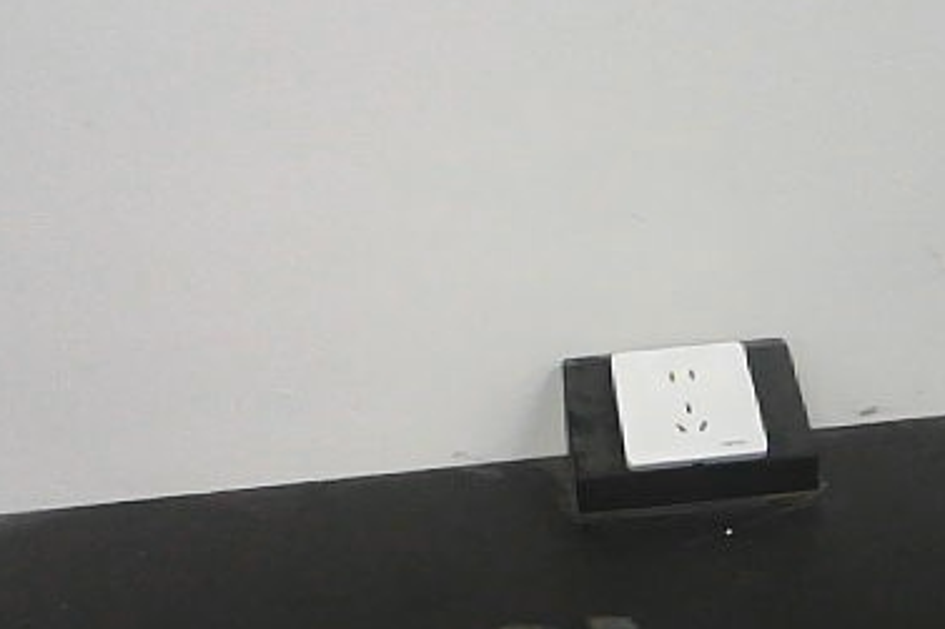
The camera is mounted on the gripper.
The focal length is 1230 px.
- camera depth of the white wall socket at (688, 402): 75.7 centimetres
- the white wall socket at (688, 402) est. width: 8.5 centimetres
